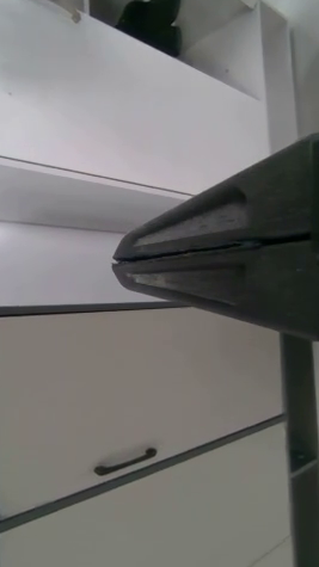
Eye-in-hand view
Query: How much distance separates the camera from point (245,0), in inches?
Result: 30.6 inches.
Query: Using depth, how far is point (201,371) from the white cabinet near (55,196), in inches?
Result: 13.6 inches.
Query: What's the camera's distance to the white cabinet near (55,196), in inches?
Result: 22.5 inches.
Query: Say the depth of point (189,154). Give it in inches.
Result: 25.1 inches.
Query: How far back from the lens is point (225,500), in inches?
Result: 24.2 inches.
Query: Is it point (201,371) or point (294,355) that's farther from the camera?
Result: Point (294,355).
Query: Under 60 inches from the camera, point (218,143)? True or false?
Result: True.
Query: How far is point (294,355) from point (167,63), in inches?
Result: 23.6 inches.
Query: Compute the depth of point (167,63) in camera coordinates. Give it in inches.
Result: 24.6 inches.
